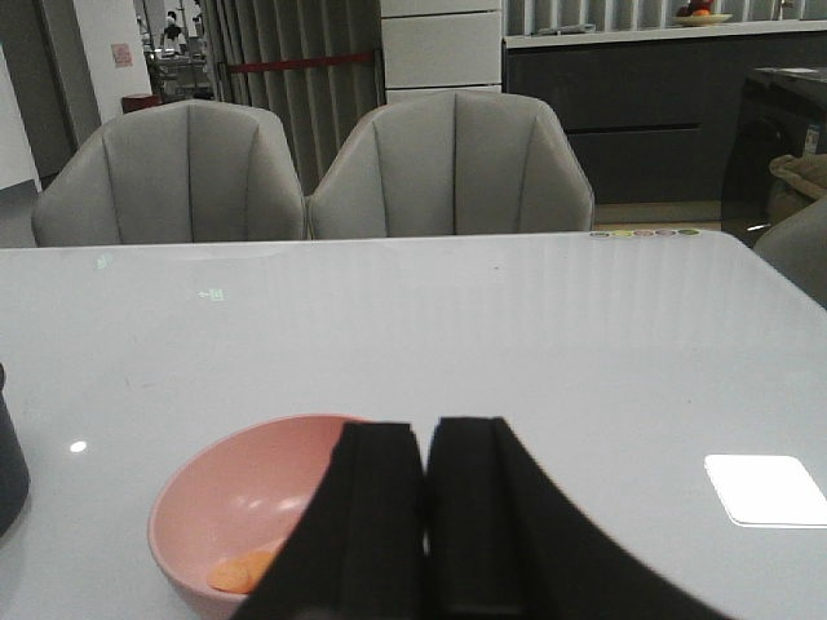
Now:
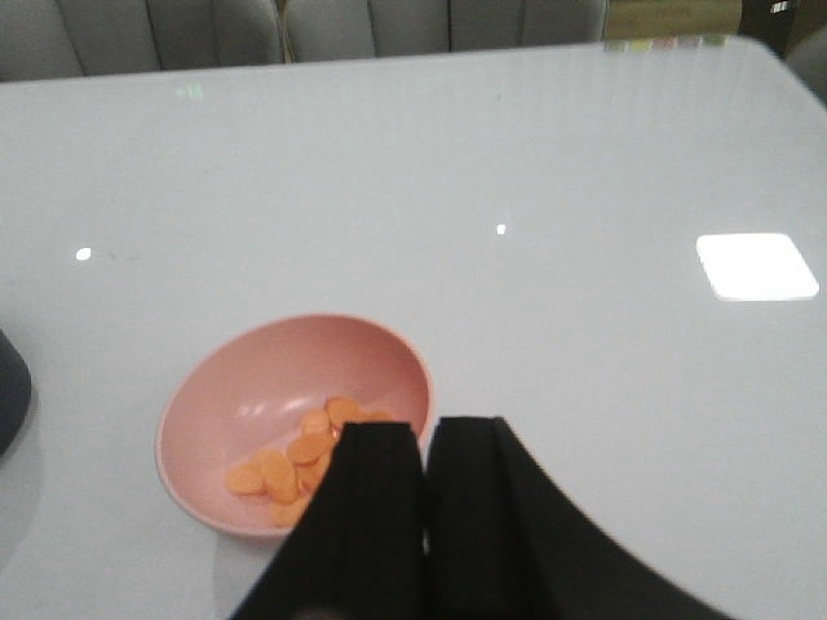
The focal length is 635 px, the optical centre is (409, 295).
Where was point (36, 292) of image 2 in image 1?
[50, 406]
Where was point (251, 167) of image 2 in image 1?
[267, 312]
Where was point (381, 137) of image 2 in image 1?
[388, 293]
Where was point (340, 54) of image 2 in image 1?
[356, 238]
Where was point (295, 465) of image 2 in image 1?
hidden
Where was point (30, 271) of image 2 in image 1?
[47, 389]
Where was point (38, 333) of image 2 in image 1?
[45, 441]
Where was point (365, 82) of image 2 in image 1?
[376, 252]
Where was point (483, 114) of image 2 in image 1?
[481, 279]
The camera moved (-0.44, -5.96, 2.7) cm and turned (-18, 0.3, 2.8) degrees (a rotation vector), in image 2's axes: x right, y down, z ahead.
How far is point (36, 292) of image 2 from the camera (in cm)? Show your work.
Match in image 1: (50, 406)
Lens distortion: small
Without the rotation = (50, 406) rotated by (18, -0.3, -2.8) degrees = (50, 222)
Parallax in y = 222 − 292 = -70 px
Pixels from centre = 222 − 295 = -73 px
Depth = (focal length × move down − pixels from centre × move ahead) ÷ parallax = (635 × (-5.96) − (-73) × 2.7) ÷ (-70) = (-3784.6 − (-197.1)) ÷ (-70) = -3587.5 ÷ (-70) = 51.2 cm
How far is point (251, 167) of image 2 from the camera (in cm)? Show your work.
Match in image 1: (267, 312)
Lens distortion: small
Without the rotation = (267, 312) rotated by (18, -0.3, -2.8) degrees = (254, 115)
Parallax in y = 115 − 167 = -52 px
Pixels from centre = 115 − 295 = -180 px
Depth = (focal length × move down − pixels from centre × move ahead) ÷ parallax = (635 × (-5.96) − (-180) × 2.7) ÷ (-52) = (-3784.6 − (-486)) ÷ (-52) = -3298.6 ÷ (-52) = 63.4 cm
